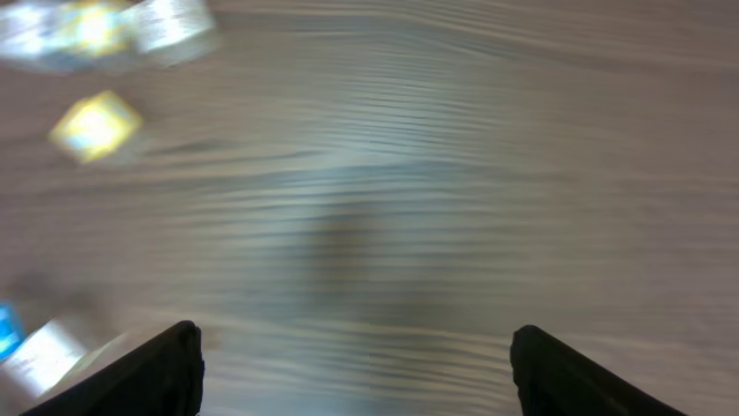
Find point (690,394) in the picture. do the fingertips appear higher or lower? Higher
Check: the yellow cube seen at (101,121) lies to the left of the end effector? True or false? True
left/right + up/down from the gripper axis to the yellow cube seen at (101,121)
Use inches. 6.6 inches left and 0.9 inches up
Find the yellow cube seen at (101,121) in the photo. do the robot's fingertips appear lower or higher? Lower
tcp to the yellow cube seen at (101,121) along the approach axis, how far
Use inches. 6.3 inches
